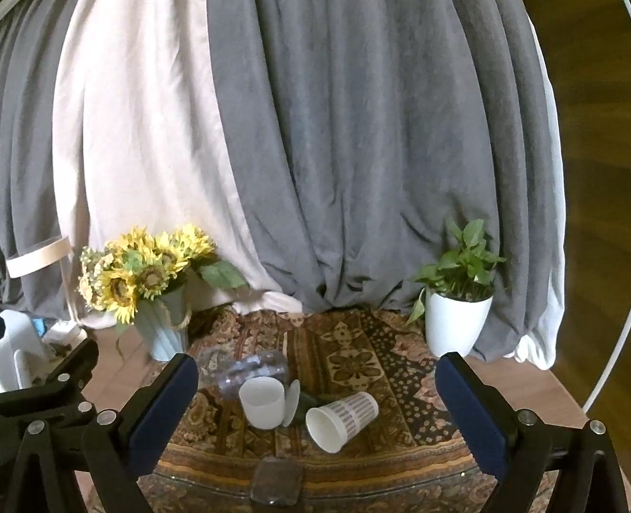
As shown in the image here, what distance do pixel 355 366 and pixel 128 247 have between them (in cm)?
50.1

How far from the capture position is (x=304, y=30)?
0.435 meters

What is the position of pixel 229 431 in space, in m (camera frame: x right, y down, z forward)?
(-0.137, 0.275, 0.391)

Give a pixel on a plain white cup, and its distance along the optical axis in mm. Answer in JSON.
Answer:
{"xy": [263, 402], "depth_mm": 382}

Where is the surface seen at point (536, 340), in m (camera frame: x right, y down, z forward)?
(0.502, 0.182, 0.503)

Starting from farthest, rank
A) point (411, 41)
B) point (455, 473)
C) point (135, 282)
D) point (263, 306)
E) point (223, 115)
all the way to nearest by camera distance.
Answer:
point (263, 306) > point (223, 115) > point (411, 41) > point (135, 282) > point (455, 473)

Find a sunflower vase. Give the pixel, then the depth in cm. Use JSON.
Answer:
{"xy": [167, 321], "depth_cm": 51.3}

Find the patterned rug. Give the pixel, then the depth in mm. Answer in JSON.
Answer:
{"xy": [359, 359], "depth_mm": 572}

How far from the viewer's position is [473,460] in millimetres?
306

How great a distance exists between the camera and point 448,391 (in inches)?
3.64

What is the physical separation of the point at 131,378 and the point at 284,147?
22.36 inches

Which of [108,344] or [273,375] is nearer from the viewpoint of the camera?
[273,375]

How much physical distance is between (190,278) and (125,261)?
0.201 meters

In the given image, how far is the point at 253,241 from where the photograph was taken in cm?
69.3

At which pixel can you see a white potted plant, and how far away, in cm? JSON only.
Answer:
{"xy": [457, 325], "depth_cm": 50.3}

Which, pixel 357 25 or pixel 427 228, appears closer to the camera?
pixel 357 25

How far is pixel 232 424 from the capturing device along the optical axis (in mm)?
405

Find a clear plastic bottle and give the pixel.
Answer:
(245, 370)

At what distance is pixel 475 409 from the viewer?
0.241 ft

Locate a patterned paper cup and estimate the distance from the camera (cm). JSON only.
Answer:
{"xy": [344, 420], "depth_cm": 35.2}

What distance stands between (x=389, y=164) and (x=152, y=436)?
20.71 inches

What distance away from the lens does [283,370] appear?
47.0cm

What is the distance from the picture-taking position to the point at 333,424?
13.45 inches
